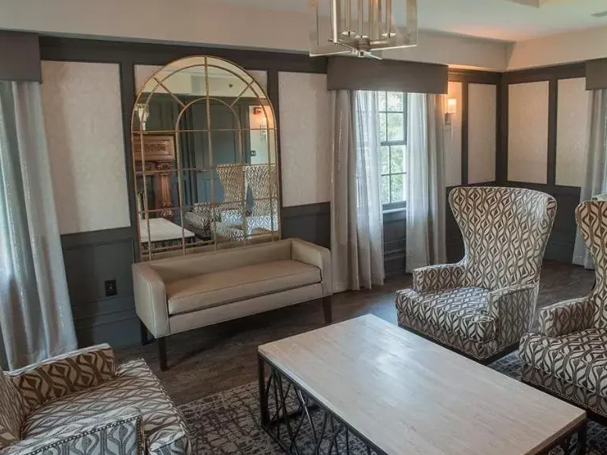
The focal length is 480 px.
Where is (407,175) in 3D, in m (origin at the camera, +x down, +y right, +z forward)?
(-0.57, 1.14, 5.14)

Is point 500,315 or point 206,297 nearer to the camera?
point 500,315

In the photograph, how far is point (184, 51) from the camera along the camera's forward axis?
12.3ft

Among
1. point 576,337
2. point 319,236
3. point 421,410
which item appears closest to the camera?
point 421,410

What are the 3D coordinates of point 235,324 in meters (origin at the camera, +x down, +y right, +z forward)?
(0.78, -0.54, 4.06)

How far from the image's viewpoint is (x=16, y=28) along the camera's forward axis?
3.01 metres

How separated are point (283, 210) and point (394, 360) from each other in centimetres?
232

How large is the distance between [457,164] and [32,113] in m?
4.23

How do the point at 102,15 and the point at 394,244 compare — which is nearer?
the point at 102,15

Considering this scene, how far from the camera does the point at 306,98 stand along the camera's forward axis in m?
4.34

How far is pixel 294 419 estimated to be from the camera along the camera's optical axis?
2.64 metres

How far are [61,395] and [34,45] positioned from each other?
7.23ft

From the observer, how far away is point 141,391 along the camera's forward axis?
217cm

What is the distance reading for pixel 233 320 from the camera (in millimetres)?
4036

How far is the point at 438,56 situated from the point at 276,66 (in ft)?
5.84

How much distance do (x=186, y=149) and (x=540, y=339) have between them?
281 cm

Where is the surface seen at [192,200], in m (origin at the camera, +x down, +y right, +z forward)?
(-0.23, -0.87, 3.93)

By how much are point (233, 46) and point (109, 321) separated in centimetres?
229

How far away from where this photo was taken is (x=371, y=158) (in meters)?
4.74

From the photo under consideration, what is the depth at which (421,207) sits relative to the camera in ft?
17.0

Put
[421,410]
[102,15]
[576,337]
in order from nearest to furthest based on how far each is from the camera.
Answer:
[421,410], [576,337], [102,15]

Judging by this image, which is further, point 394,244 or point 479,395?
point 394,244

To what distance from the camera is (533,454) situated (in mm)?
1581
